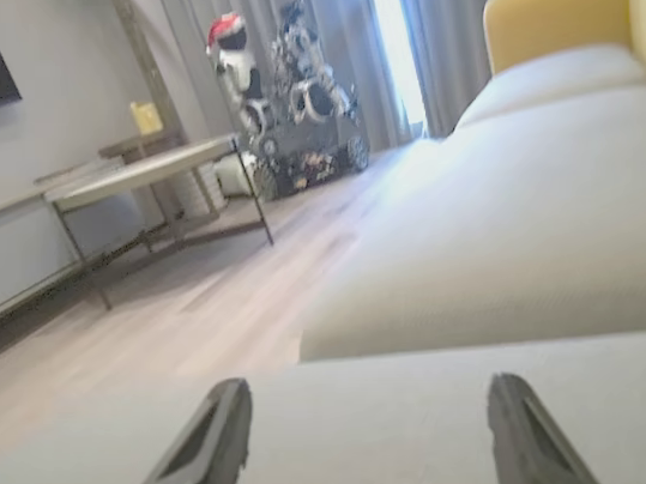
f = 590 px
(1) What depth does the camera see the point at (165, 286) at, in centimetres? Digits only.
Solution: 246.4
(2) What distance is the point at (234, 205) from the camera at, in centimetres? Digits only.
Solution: 380.4
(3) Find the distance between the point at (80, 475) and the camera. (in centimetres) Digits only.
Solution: 46.9
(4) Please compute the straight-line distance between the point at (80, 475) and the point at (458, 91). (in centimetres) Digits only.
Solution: 361.5
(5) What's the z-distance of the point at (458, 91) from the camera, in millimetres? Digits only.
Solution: 3759
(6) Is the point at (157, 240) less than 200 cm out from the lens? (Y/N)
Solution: N
